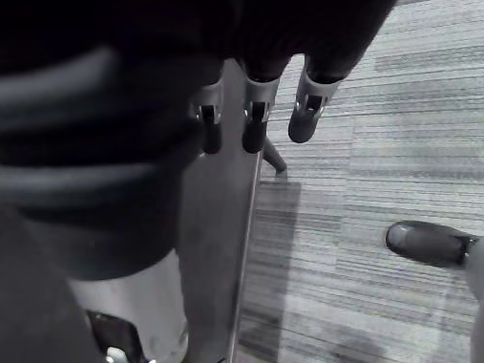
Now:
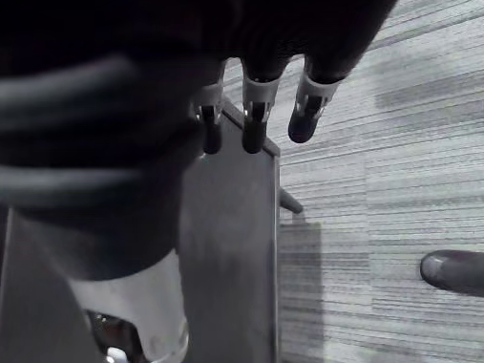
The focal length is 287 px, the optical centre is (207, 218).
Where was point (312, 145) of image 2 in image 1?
hidden
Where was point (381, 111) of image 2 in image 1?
[379, 75]
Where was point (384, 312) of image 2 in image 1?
[345, 273]
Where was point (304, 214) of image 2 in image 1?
[286, 173]
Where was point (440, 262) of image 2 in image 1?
[405, 231]
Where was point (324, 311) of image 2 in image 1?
[290, 268]
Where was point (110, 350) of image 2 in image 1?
on the gripper
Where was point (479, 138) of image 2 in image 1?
[467, 115]
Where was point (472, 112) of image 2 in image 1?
[466, 87]
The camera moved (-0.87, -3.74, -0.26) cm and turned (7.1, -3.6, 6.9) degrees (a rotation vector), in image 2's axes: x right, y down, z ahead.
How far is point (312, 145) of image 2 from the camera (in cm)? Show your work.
Match in image 1: hidden, so can't triangulate
Depth by eye: about 72.4 cm
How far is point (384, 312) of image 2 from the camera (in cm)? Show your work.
Match in image 1: (345, 273)
Lens distortion: small
Corrected for the turn = (345, 273) rotated by (-7.1, 3.6, -6.9) degrees = (381, 294)
Shift in y = 294 - 312 = -18 px
Pixels from centre = 294 - 218 = 76 px
Depth = (focal length * move down - pixels from centre * move ahead) / shift = (287 * (-3.74) - 76 * (-0.26)) / (-18) = (-1073.38 - (-19.76)) / (-18) = -1053.62 / (-18) = 58.5 cm
